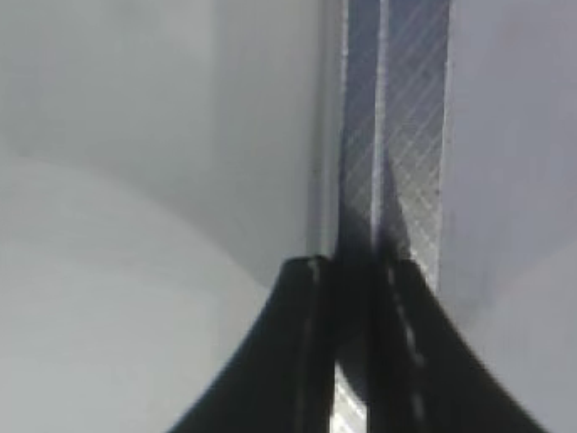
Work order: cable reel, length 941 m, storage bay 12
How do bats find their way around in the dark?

Most bats make high-pitched calls and listen for the echoes.

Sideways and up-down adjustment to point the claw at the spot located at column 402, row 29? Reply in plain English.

The alignment correction needed for the spot located at column 402, row 29 in the gripper's own frame is 6 mm to the right and 44 mm up.

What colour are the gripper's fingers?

The gripper's fingers are black.

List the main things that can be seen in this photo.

Gripper fingers, a grey upright strip, pale smooth surfaces

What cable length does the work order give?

941 m

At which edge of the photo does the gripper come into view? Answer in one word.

Bottom

